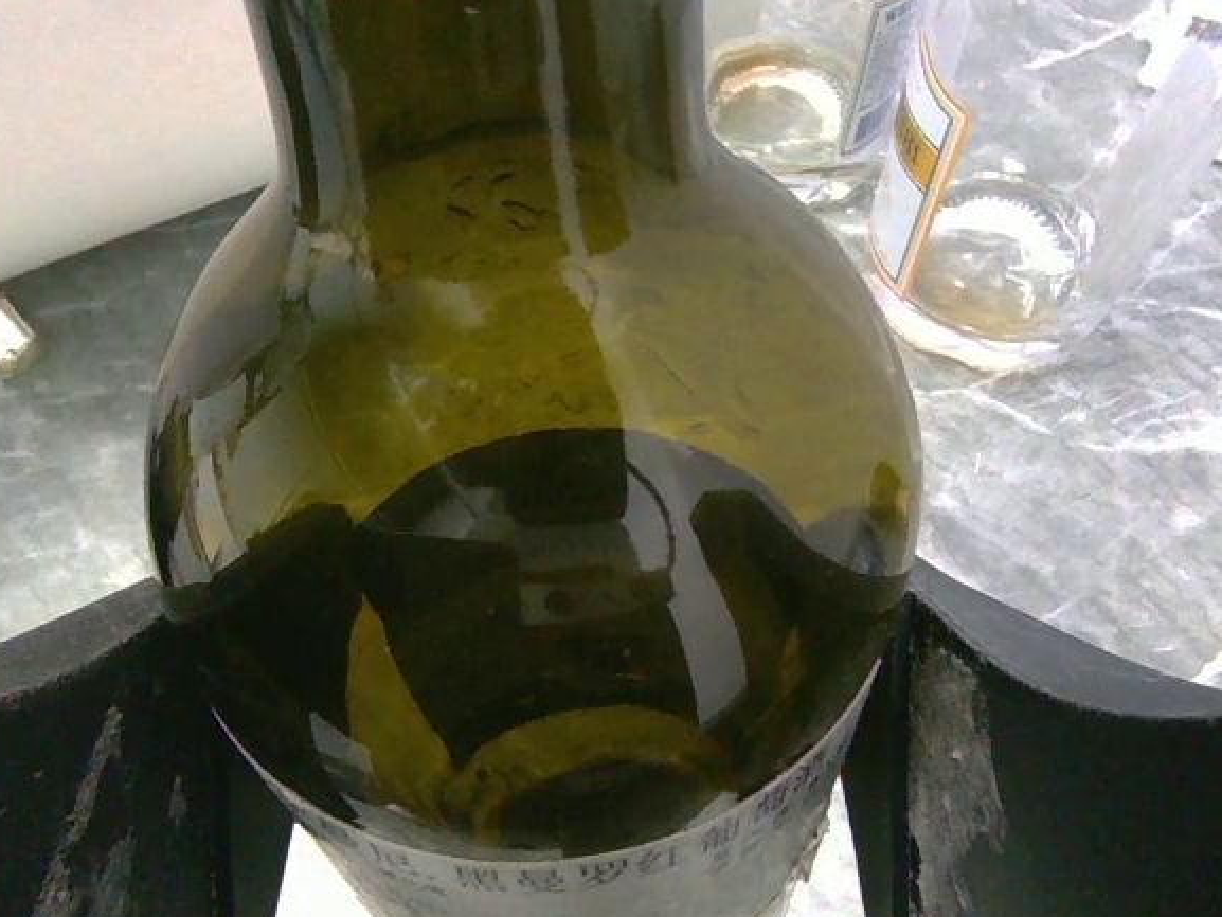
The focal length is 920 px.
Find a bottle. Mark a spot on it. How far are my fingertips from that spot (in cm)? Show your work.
Where the fingertips would meet: pixel (580, 531), depth ≈ 14.9 cm
Bottle: pixel (534, 460), depth ≈ 7.0 cm
Forward = object depth - fingertip depth = 7.0 - 14.9 = -7.9 cm
Right of the fingertips ≈ 0.0 cm
Down from the fingertips ≈ -1.5 cm
Distance = √(forward² + right² + down²) = √((-7.9)² + 0.0² + (-1.5)²) = 8.0 cm
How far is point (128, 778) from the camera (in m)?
0.080
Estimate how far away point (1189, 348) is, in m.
0.321
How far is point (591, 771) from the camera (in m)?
0.076
